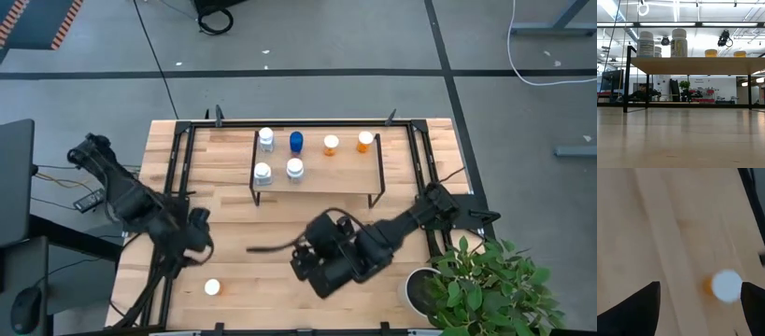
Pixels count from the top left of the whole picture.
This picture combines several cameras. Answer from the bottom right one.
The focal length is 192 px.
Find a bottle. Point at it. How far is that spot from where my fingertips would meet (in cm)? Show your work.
Where the fingertips would meet: at (704, 293), depth ≈ 11.0 cm
Bottle: at (723, 285), depth ≈ 27.4 cm
Ahead = object depth − fingertip depth = 27.4 − 11.0 = 16.4 cm
Right of the fingertips ≈ 4.3 cm
Down from the fingertips ≈ 1.8 cm
Total distance = √(ahead² + right² + down²) = √(16.4² + 4.3² + 1.8²) = 17.0 cm
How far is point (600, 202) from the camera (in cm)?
33.0
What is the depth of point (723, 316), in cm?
33.3
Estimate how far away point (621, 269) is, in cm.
31.9
